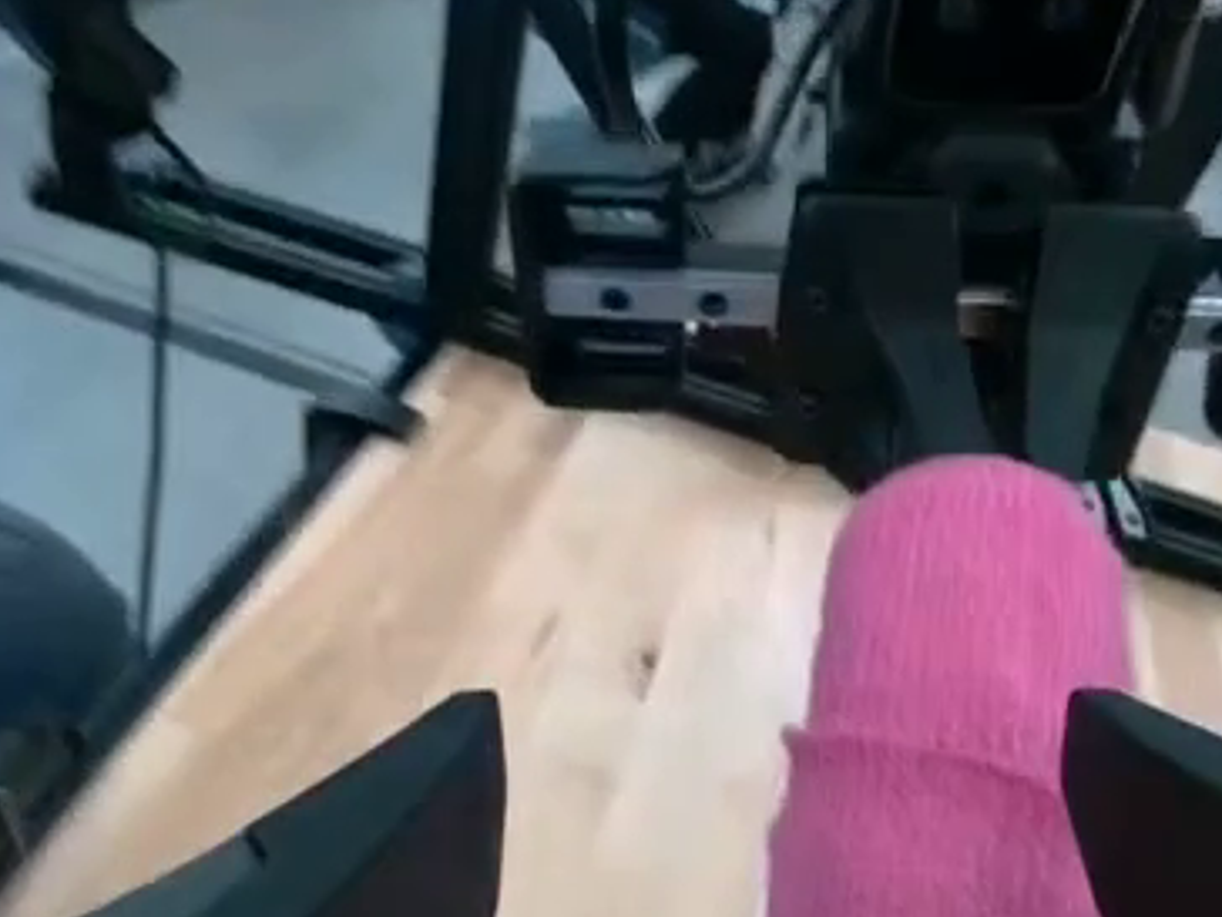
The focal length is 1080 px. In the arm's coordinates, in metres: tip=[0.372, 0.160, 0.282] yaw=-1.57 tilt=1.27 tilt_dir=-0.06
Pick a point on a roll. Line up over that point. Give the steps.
Roll: pixel (965, 807)
Going straight down, the gripper lands: below the picture
Offset right in the picture ~ 0.022 m
Offset up in the picture ~ 0.004 m
Picture right, in the arm's axes = (cos(yaw), sin(yaw)) = (cos(-1.57), sin(-1.57)) = (0.001, -1.000)
Picture up, in the arm's axes = (-sin(yaw), cos(yaw)) = (1.000, 0.001)
Move = offset right * picture right + offset up * picture up = 0.022 * (0.001, -1.000) + 0.004 * (1.000, 0.001) = (0.004, -0.022) m
Goal = tip + move = (0.372, 0.160) + (0.004, -0.022) = (0.376, 0.138) m
Distance to move = sqrt(0.004**2 + (-0.022)**2) = 0.022 m
Lined up already (within 0.02 m)? 0.022 >= 0.02, so no
